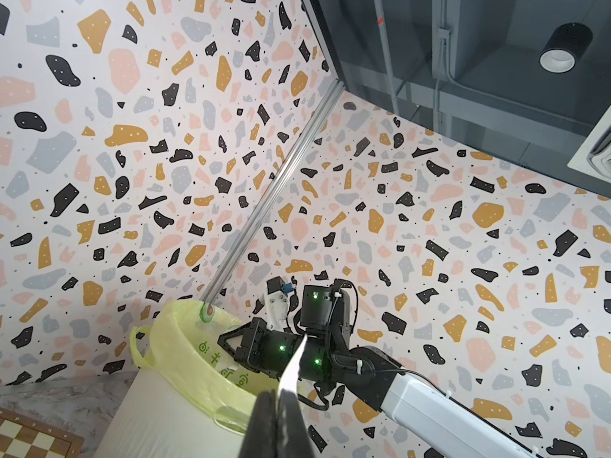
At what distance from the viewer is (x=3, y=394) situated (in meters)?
0.521

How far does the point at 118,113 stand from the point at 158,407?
434 millimetres

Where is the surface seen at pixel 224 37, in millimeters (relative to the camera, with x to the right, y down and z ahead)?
(-157, -345, 606)

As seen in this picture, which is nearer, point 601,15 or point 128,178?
point 128,178

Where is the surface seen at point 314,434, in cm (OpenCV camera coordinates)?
(1.8, 43.9, 74.6)

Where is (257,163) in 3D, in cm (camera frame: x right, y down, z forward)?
(-13.0, -16.1, 84.7)

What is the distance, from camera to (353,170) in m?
0.889

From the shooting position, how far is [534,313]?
689 millimetres

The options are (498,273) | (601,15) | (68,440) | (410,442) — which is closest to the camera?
(68,440)

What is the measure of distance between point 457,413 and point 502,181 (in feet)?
1.848

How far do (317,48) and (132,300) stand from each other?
2.424 ft

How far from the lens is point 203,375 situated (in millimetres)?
428

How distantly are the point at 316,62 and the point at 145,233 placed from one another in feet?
1.933

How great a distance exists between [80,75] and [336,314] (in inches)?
19.39

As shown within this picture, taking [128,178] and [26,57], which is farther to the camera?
[128,178]

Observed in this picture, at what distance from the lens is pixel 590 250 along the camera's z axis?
690 millimetres

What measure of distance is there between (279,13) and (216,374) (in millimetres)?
671

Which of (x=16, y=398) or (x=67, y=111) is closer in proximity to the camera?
(x=67, y=111)

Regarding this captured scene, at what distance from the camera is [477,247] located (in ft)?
2.486

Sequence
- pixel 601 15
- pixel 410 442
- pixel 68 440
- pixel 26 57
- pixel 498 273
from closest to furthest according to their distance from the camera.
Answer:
pixel 26 57 → pixel 68 440 → pixel 410 442 → pixel 498 273 → pixel 601 15

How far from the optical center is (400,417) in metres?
0.403

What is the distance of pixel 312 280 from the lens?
2.800 feet

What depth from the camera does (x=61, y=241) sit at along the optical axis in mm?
527
